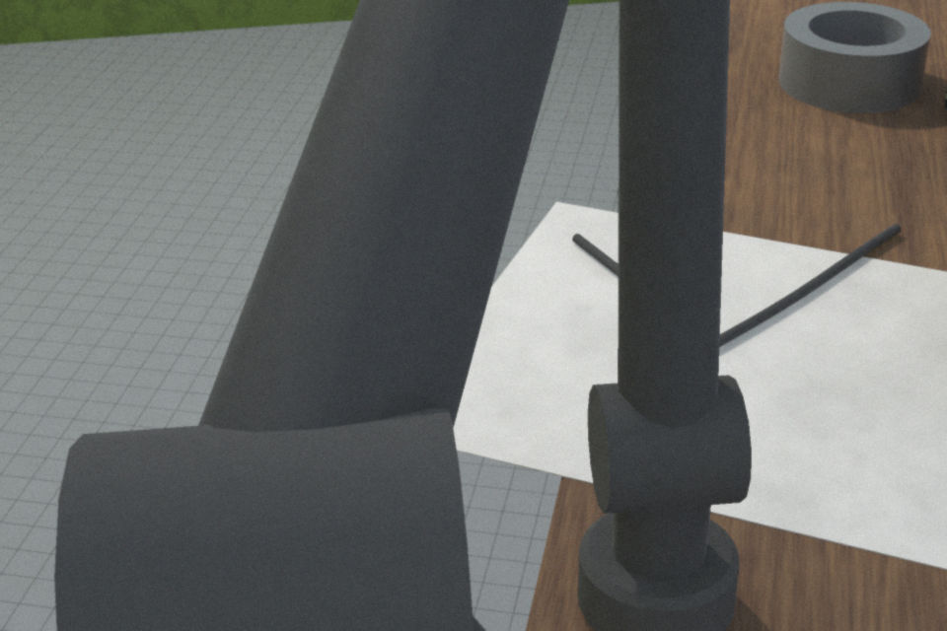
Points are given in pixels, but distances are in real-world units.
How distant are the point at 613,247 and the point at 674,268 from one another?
15.36 inches

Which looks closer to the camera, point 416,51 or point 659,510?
point 416,51

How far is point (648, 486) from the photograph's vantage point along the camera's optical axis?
0.634 metres

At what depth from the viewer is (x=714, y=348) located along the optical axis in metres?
0.629

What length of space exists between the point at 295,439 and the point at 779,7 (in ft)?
3.938

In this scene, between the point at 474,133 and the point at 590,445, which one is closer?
the point at 474,133

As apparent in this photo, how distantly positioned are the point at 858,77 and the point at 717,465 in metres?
0.605

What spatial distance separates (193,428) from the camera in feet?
0.815

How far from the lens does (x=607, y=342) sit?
0.898 m

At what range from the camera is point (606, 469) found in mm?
638

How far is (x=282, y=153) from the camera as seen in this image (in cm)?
297.4

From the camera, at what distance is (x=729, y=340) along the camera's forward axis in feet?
2.929

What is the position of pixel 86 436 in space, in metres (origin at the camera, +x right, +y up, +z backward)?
(-0.064, -0.020, -0.247)

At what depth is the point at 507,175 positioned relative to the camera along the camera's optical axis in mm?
288

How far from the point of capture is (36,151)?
299.8 centimetres

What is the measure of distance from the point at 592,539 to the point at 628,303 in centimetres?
13.4

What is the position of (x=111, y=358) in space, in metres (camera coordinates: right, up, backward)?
(-0.574, -0.068, -2.367)

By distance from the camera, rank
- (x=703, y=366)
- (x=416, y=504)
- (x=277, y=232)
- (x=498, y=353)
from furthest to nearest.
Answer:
1. (x=498, y=353)
2. (x=703, y=366)
3. (x=277, y=232)
4. (x=416, y=504)

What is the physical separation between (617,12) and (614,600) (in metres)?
3.056

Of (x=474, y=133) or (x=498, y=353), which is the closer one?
(x=474, y=133)

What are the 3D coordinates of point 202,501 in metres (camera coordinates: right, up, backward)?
(-0.041, -0.028, -0.227)

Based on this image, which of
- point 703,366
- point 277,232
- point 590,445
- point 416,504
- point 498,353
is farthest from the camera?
point 498,353

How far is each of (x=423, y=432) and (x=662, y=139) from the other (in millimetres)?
367
